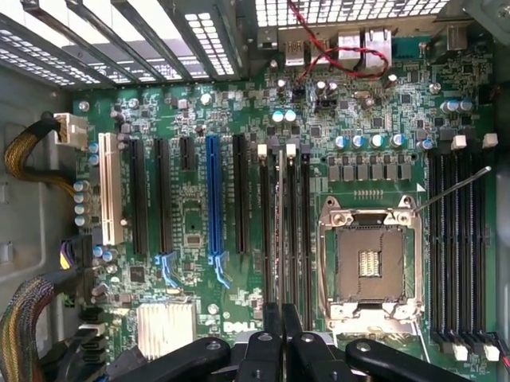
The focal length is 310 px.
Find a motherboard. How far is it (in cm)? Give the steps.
Pixel: (231, 196)
Edges: (76, 211), (494, 209)
Size in the image = sqrt((494 - 76)**2 + (211 - 209)**2) = 418 px
Physical size ~ 31.6 cm
Depth = focal length * physical size / size in the image = 310 * 31.6 / 418 = 23.4 cm
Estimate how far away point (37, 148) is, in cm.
22.4
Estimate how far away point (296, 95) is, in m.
0.225
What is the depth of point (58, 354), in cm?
24.4
